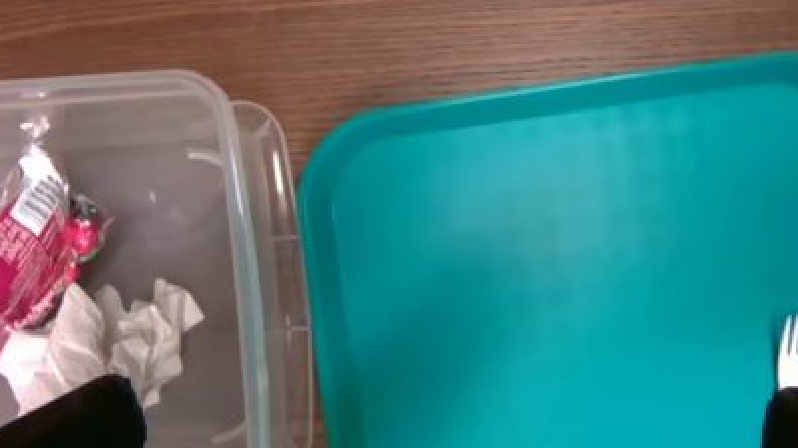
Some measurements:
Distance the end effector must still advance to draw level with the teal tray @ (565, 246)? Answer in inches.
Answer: Looks like 8.7 inches.
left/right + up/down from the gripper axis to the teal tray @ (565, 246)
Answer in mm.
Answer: It's 59 millimetres right and 109 millimetres down.
